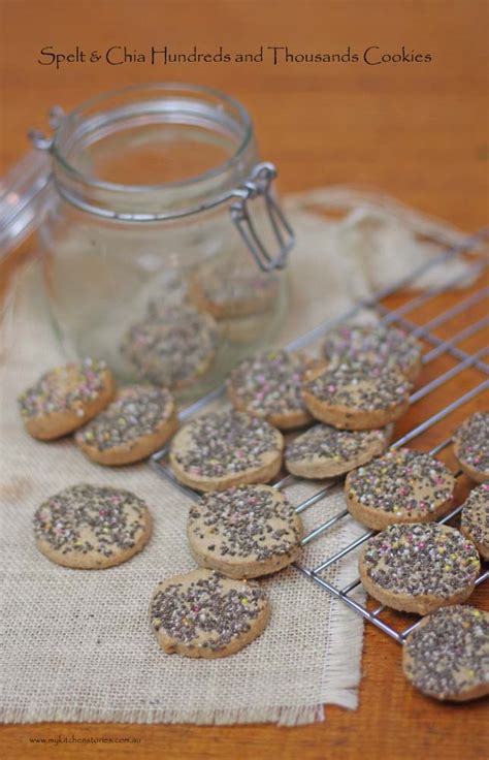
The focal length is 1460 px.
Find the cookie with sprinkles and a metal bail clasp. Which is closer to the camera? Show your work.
Cookie with sprinkles: at (419, 567), depth ~ 56.0 cm
Metal bail clasp: at (273, 216), depth ~ 71.2 cm
Depths: 56.0 < 71.2
Closer to the camera: cookie with sprinkles
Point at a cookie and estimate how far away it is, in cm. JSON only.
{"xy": [207, 613], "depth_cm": 56.1}
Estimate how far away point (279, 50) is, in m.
0.891
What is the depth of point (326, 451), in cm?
61.1
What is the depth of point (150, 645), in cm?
56.4
